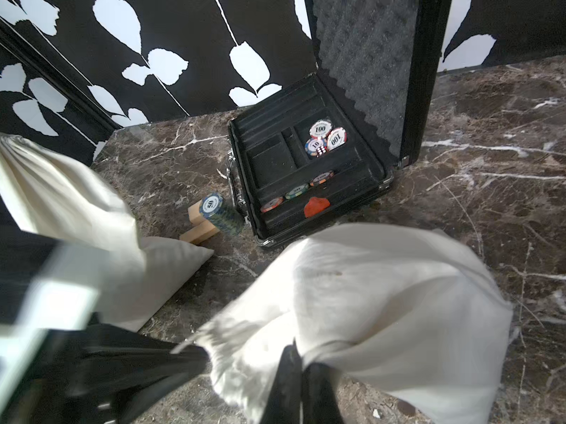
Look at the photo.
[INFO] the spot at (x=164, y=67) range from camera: 23.0 in.
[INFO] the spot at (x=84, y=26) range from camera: 21.6 in.
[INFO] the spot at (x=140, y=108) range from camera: 28.2 in.
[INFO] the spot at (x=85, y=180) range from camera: 13.5 in.
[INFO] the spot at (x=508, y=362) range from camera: 8.0 in.
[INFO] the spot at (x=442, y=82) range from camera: 15.4 in.
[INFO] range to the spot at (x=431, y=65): 7.8 in.
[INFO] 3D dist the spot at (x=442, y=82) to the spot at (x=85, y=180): 22.3 in.
